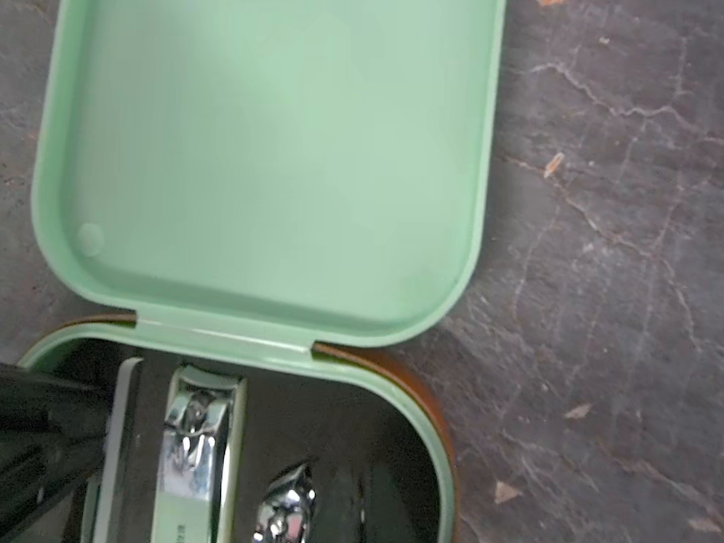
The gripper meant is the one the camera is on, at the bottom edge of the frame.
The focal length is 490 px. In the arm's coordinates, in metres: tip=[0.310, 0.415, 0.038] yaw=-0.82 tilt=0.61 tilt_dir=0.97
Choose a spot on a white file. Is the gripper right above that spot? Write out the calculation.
White file: at (111, 472)
Spot straight below the gripper: (380, 463)
Error right in the image ≈ -0.065 m
Error up in the image ≈ -0.002 m
Image right, in the arm's axes = (cos(yaw), sin(yaw)) = (cos(-0.82), sin(-0.82)) = (0.682, -0.731)
Image up, in the arm's axes = (-sin(yaw), cos(yaw)) = (0.731, 0.682)
Move = error right · image right + error up · image up = -0.065 · (0.682, -0.731) + (-0.002) · (0.731, 0.682) = (-0.046, 0.046) m
New position = tip + move = (0.310, 0.415) + (-0.046, 0.046) = (0.264, 0.461) m
Length of the move = √((-0.046)² + 0.046²) = 0.065 m
Lined up (within 0.02 m)? 0.065 ≥ 0.02, so no
